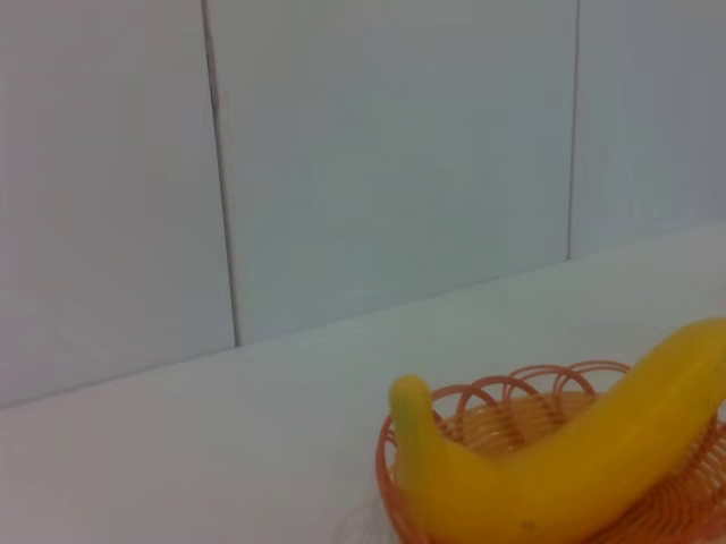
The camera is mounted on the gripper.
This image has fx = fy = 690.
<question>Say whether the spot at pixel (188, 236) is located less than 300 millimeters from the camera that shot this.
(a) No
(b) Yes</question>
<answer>(a) No</answer>
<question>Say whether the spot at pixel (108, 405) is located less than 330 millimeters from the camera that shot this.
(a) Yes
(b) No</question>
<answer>(b) No</answer>
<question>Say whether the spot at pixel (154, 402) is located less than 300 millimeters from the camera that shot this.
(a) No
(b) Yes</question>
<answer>(a) No</answer>
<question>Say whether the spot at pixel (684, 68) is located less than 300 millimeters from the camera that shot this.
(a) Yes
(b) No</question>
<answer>(b) No</answer>
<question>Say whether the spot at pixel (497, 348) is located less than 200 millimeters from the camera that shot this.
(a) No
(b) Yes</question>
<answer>(a) No</answer>
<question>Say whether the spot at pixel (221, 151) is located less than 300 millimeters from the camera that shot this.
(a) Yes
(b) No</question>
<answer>(b) No</answer>
